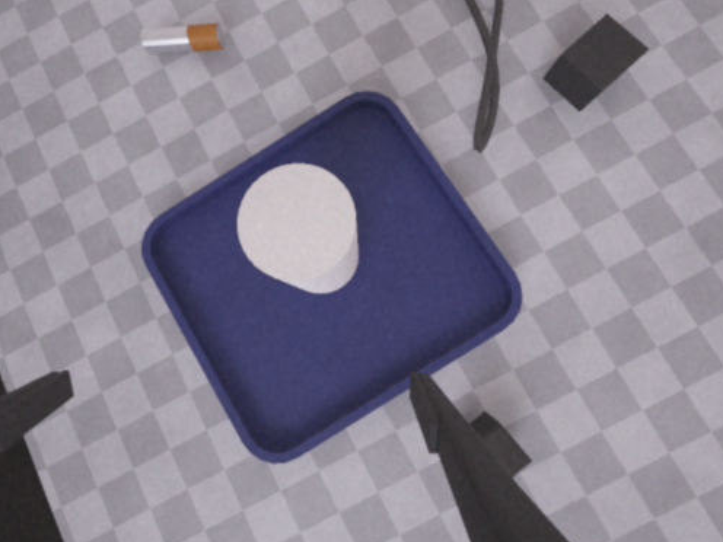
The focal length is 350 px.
Tell me if the block @ <593, 61> is nearer to the camera than 34 cm. (yes/no) Answer: yes
How far is the cube @ <500, 443> from the tray @ <353, 331>? Answer: 9 cm
Taking the cylinder @ <301, 228> as the closer one, how much farther is the tray @ <353, 331>? Answer: 7 cm
